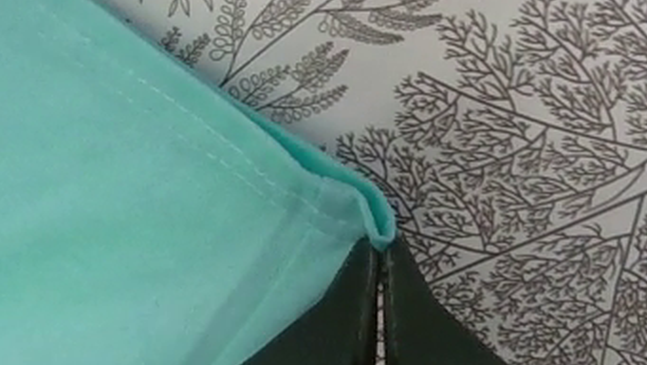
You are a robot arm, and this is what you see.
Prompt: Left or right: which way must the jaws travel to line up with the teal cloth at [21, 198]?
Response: left

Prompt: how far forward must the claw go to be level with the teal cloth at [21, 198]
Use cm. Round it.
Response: 2 cm

